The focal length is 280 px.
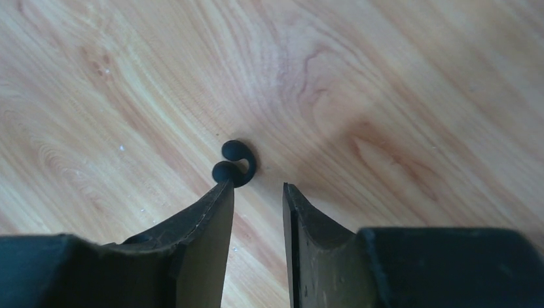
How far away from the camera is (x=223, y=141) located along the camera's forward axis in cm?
16.2

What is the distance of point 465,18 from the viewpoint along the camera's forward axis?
107mm

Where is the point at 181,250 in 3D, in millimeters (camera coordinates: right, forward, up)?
(-21, 63, -22)

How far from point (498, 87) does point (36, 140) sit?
0.994 ft

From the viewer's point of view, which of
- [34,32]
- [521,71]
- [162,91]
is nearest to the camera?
[521,71]

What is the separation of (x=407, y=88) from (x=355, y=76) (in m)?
0.023

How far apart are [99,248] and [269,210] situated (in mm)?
130

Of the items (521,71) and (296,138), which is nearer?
(521,71)

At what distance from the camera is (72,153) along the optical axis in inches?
8.38

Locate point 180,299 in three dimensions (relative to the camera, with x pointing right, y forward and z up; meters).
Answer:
(-0.021, 0.065, -0.034)

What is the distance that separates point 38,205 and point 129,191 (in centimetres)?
12.2

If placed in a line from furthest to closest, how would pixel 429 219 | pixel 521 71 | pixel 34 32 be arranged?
pixel 34 32 → pixel 429 219 → pixel 521 71

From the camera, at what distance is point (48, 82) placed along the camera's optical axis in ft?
0.651

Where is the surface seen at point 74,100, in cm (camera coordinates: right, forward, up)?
(-14.0, 19.5, 3.8)

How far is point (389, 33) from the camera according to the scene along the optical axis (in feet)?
0.385

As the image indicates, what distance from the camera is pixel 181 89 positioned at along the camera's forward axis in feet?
0.528

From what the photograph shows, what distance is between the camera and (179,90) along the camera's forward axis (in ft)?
0.531

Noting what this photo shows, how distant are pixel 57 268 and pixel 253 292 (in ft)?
0.585

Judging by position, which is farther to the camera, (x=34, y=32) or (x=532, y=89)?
(x=34, y=32)

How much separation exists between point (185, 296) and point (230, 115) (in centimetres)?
10.4

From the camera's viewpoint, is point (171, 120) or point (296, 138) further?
point (171, 120)

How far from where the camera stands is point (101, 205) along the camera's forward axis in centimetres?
21.9

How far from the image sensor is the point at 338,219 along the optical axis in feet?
0.497
